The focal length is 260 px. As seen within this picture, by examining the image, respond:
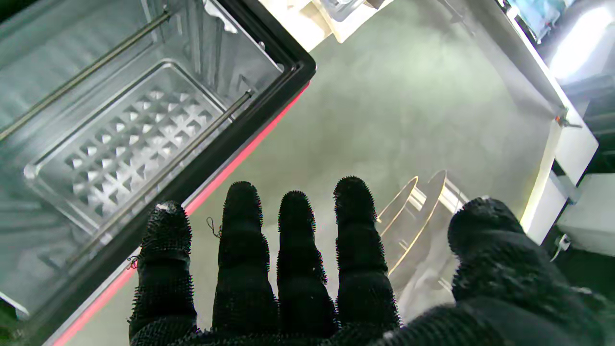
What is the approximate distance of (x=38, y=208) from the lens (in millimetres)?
270

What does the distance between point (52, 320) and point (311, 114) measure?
674 millimetres

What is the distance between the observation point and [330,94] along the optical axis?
2.545 feet

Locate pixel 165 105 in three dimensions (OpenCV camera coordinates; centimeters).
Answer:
(-17.8, -9.2, 34.3)

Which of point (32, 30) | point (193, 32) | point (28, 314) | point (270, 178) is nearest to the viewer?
point (28, 314)

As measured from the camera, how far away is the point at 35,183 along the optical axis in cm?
29.6

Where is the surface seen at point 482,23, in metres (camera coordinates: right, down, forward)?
(0.758, -0.638, 1.085)

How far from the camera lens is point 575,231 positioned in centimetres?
189.2

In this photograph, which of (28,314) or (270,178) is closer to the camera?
(28,314)

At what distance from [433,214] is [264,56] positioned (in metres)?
0.74

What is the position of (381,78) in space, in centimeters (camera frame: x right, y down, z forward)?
(25.5, -31.4, 83.9)

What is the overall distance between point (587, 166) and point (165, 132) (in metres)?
3.05

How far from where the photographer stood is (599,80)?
1.96 metres

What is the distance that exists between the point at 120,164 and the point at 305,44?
603 mm

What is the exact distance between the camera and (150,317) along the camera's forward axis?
0.08 m

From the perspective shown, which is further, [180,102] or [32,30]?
[180,102]

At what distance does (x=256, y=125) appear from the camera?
19.1 centimetres

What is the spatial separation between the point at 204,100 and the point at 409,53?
0.80 m

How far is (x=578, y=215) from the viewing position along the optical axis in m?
1.90

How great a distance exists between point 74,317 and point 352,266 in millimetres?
159

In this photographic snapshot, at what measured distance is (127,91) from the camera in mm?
328

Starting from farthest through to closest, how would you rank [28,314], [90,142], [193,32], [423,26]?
[423,26]
[90,142]
[193,32]
[28,314]

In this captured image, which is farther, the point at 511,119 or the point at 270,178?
the point at 511,119
